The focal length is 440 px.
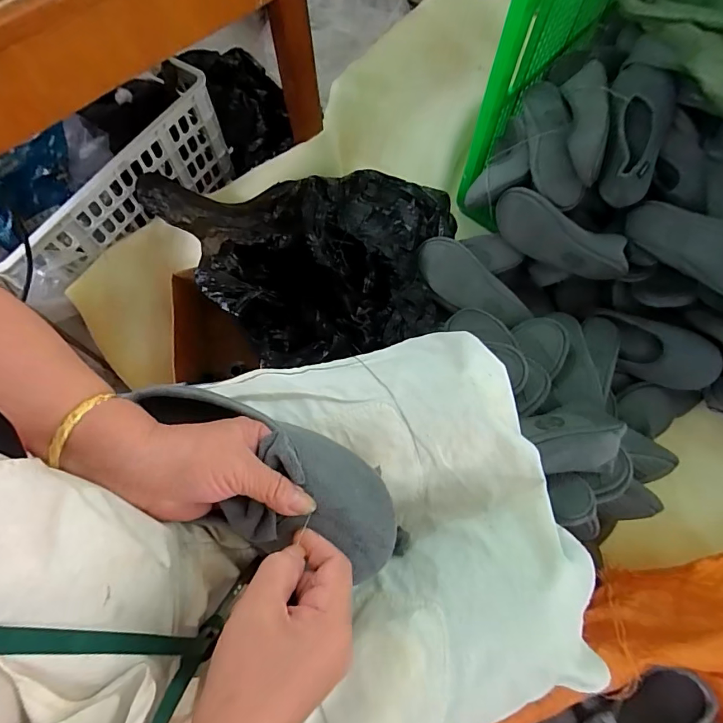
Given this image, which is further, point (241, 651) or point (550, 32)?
point (550, 32)

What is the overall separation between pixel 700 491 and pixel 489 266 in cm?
56.4

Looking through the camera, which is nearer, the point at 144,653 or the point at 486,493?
the point at 144,653

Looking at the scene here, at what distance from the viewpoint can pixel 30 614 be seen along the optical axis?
18.5 cm

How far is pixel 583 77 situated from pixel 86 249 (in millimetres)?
906

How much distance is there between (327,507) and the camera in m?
0.310

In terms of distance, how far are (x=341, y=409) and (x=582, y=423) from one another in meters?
0.332

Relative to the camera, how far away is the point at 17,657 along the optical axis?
0.587ft

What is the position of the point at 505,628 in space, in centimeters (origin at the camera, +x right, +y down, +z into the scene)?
(10.6, 19.7, 32.2)

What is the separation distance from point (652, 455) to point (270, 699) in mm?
638

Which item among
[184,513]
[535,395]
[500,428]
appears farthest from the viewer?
[535,395]

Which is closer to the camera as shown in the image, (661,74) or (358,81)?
(661,74)

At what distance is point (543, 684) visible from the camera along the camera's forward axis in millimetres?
320

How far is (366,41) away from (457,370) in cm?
110.6

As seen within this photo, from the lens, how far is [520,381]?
0.629m

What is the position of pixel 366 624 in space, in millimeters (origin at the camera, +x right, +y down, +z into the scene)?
(4, 197, 327)

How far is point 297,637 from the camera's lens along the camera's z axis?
0.760 feet

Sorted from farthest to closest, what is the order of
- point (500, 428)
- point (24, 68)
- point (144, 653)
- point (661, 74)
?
point (661, 74)
point (24, 68)
point (500, 428)
point (144, 653)

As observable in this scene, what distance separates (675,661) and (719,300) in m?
0.573

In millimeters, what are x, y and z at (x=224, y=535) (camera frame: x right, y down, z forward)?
(-114, 145, 364)

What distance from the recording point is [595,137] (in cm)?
66.2

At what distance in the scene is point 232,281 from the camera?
0.637 m

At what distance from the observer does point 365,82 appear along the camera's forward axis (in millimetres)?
1008
